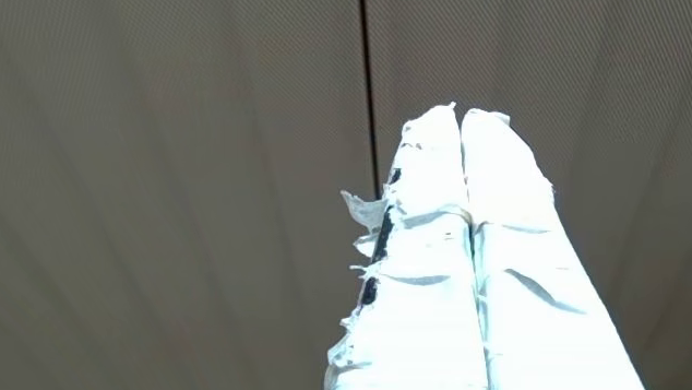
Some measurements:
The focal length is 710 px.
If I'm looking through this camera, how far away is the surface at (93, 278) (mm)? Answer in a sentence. Measured from the camera, the surface at (93, 278) is 422 millimeters away.
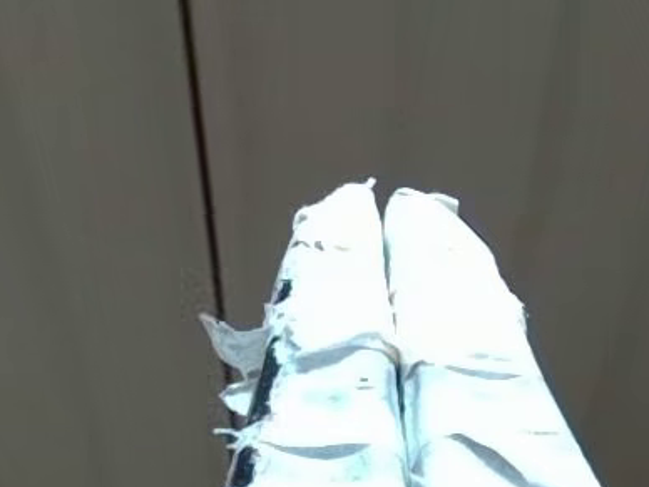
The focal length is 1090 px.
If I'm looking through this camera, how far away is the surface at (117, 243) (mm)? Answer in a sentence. Measured from the camera, the surface at (117, 243) is 344 millimeters away.
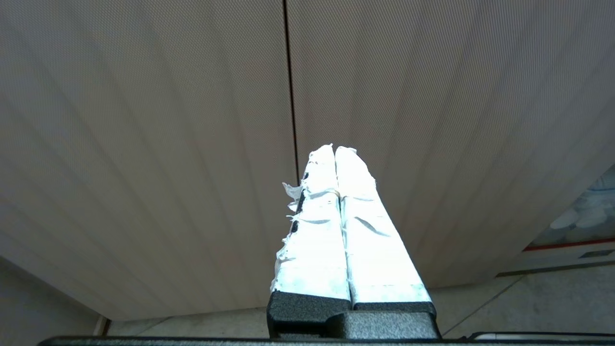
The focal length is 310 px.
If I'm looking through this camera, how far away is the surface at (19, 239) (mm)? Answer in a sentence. Measured from the camera, the surface at (19, 239) is 408 millimeters away.
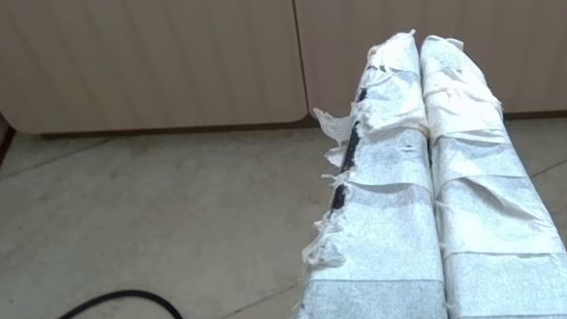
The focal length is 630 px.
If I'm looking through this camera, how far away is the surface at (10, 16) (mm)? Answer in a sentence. Measured from the camera, the surface at (10, 16) is 778 millimeters away.
